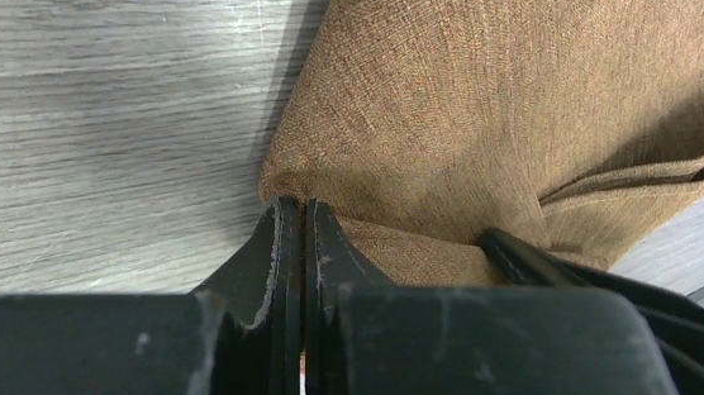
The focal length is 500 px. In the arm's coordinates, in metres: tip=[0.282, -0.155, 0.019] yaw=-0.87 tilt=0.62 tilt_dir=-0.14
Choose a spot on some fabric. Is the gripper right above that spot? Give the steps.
Fabric: pixel (508, 75)
Where the gripper would land: (289, 197)
Error right in the picture ≈ 0.086 m
Error up in the picture ≈ 0.026 m
Picture right, in the arm's axes = (cos(yaw), sin(yaw)) = (cos(-0.87), sin(-0.87)) = (0.645, -0.764)
Picture up, in the arm's axes = (-sin(yaw), cos(yaw)) = (0.764, 0.645)
Move = error right × picture right + error up × picture up = 0.086 × (0.645, -0.764) + 0.026 × (0.764, 0.645) = (0.075, -0.049) m
Goal = tip + move = (0.282, -0.155) + (0.075, -0.049) = (0.357, -0.204) m
Length of the move = √(0.075² + (-0.049)²) = 0.090 m
Lined up (within 0.02 m)? 0.090 ≥ 0.02, so no
